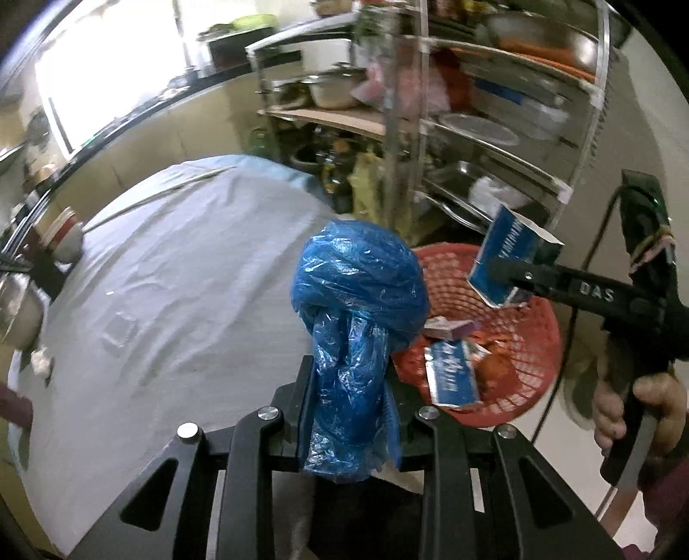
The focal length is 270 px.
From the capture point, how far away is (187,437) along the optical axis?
0.061 m

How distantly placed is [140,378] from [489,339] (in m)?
0.453

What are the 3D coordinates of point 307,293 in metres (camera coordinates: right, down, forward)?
(-0.016, -0.001, 0.116)

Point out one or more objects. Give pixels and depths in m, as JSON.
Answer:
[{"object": "desk", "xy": [172, 267], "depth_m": 0.294}]

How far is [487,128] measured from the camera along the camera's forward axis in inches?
16.20

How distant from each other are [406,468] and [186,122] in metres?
1.660

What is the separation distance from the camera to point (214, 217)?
345mm

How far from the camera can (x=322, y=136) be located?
91.2 centimetres

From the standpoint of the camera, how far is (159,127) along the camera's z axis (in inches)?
37.44

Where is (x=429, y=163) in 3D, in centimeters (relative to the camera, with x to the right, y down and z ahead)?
(27.7, -43.2, 75.4)

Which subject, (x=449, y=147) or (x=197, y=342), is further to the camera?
(x=449, y=147)

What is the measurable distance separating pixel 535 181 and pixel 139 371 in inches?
40.17

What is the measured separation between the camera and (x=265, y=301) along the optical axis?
242mm

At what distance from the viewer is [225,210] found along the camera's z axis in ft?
1.150

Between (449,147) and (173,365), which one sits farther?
(449,147)

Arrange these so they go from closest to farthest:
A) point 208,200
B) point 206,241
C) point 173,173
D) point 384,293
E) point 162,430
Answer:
point 384,293 < point 162,430 < point 206,241 < point 208,200 < point 173,173

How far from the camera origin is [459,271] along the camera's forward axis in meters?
0.359

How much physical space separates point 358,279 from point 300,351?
12.1cm
